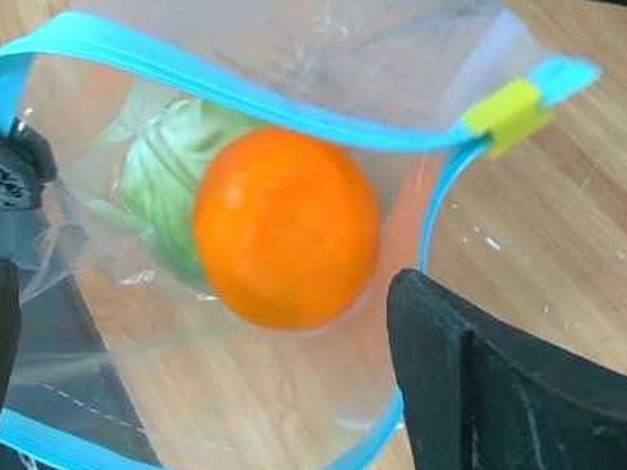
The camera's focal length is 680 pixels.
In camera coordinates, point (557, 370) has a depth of 9 centimetres.
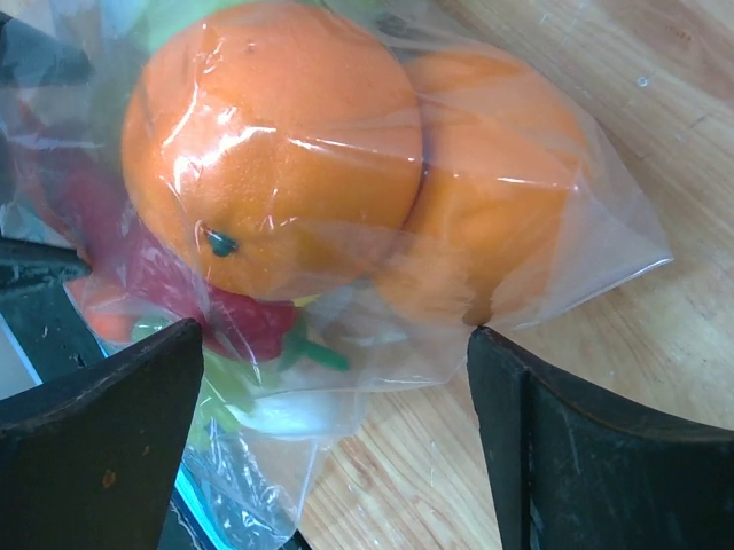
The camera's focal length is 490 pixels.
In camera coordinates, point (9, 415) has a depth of 8 centimetres.
